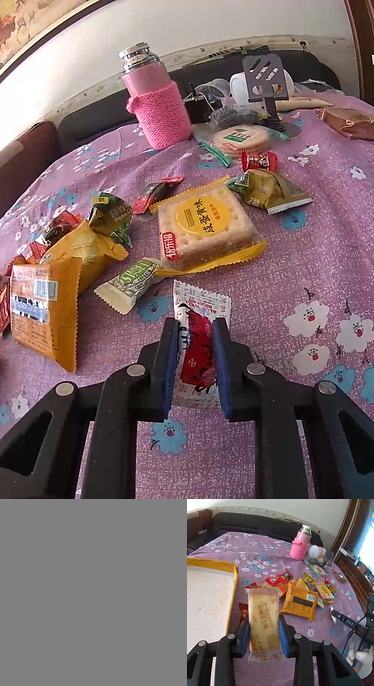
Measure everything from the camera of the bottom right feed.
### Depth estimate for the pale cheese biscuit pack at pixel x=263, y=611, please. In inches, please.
4.1 in.

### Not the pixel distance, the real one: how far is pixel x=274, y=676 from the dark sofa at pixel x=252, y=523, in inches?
62.4 in.

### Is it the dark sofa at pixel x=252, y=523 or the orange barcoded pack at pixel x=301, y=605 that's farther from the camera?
The dark sofa.

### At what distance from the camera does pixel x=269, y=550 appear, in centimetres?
47.7 cm.

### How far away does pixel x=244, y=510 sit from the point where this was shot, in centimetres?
113.3 cm.

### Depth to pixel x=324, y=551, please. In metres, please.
0.592 m.

